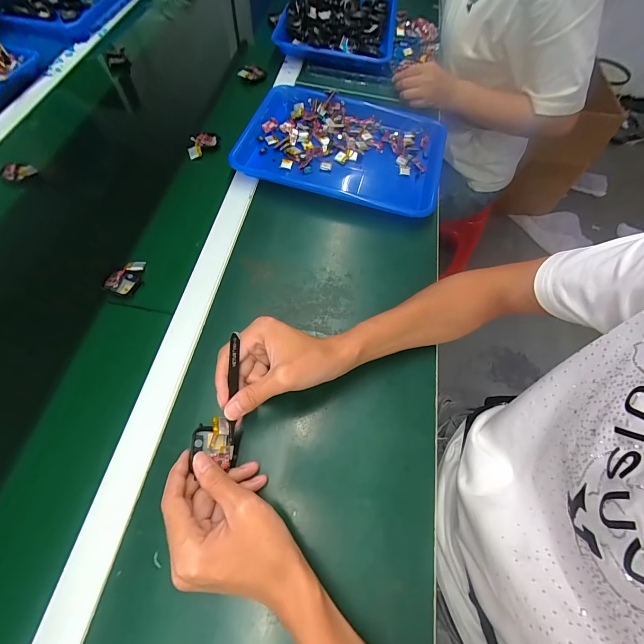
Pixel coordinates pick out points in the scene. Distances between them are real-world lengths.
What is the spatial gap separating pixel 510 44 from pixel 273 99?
0.434 m

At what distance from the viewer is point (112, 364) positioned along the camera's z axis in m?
0.450

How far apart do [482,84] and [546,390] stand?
23.38 inches

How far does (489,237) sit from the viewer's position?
142.9 centimetres

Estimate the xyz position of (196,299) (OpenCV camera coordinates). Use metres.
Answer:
(-0.163, -0.029, 0.425)

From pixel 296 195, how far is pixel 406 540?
49.7 centimetres

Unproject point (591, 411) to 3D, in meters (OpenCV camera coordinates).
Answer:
(0.225, 0.075, 0.274)

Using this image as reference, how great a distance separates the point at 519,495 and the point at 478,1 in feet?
2.599

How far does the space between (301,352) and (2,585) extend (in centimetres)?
37.5

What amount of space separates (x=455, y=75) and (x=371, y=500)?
726 mm

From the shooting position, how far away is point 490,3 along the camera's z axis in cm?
56.7

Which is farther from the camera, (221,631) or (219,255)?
(219,255)

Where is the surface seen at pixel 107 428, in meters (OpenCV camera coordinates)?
(-0.291, 0.145, 0.444)

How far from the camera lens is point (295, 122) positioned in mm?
592

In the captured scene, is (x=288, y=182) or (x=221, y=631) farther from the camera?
(x=288, y=182)

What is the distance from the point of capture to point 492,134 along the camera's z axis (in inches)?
29.90

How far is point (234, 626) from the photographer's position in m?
0.287

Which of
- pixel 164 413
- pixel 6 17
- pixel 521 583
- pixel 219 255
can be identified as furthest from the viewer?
pixel 6 17

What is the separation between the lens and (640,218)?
1.509 metres

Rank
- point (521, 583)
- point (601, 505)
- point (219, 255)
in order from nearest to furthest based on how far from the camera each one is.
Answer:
point (601, 505)
point (521, 583)
point (219, 255)

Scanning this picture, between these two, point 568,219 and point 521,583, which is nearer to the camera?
point 521,583

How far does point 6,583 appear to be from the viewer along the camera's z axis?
1.069ft

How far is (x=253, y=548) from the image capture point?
0.249 meters
